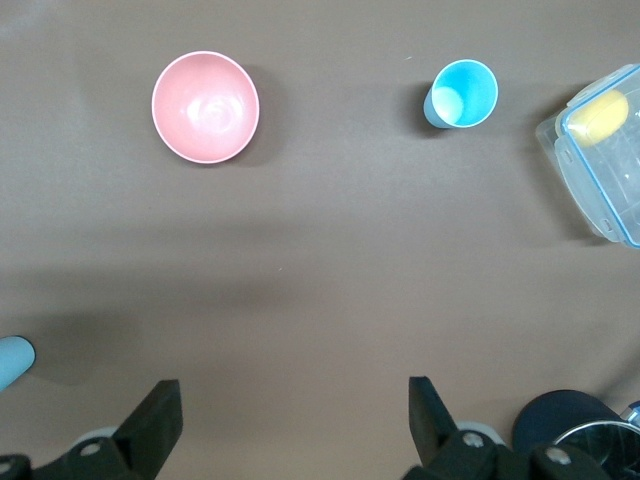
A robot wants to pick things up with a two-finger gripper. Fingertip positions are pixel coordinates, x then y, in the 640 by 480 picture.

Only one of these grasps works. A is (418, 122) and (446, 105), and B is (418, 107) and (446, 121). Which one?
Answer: A

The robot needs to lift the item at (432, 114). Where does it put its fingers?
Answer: [[423, 120], [441, 108]]

